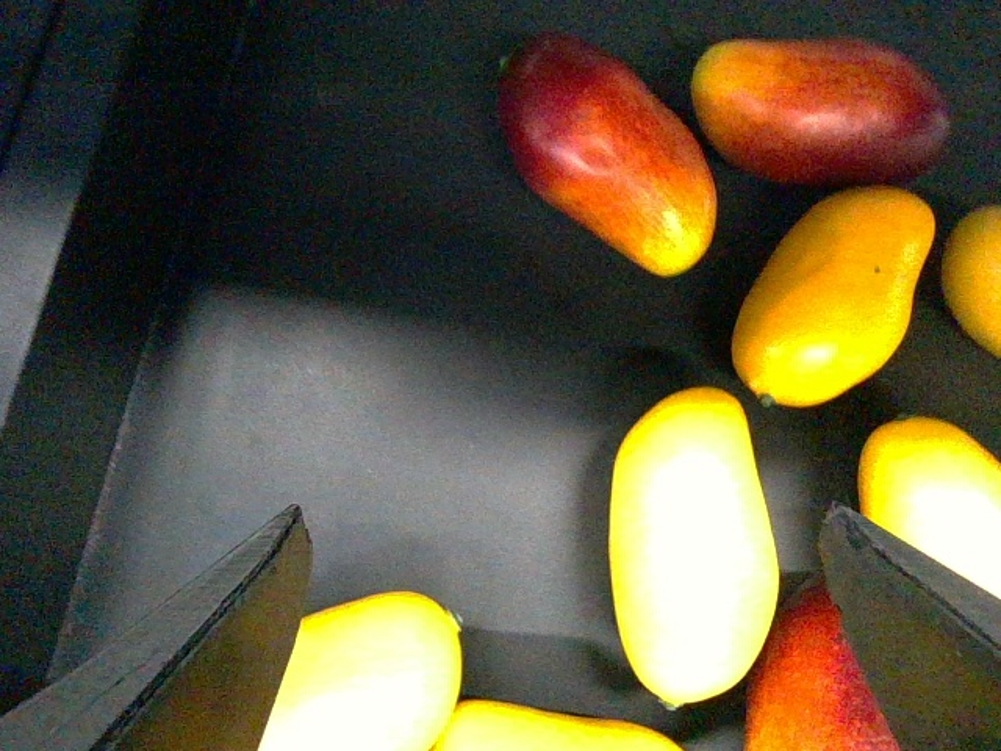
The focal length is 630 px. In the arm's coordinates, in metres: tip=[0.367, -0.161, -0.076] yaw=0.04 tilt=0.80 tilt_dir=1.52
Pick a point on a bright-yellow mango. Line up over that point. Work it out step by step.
Bright-yellow mango: pixel (692, 542)
Where the gripper would land: (480, 542)
Error right in the image ~ 0.073 m
Error up in the image ~ 0.000 m
Image right, in the arm's axes = (cos(yaw), sin(yaw)) = (cos(0.04), sin(0.04)) = (0.999, 0.040)
Image up, in the arm's axes = (-sin(yaw), cos(yaw)) = (-0.040, 0.999)
Move = error right * image right + error up * image up = 0.073 * (0.999, 0.040) + 0.000 * (-0.040, 0.999) = (0.073, 0.003) m
Goal = tip + move = (0.367, -0.161) + (0.073, 0.003) = (0.440, -0.158) m
Length of the move = sqrt(0.073**2 + 0.003**2) = 0.073 m
Lined up to begin with (within 0.02 m)? 0.073 >= 0.02, so no
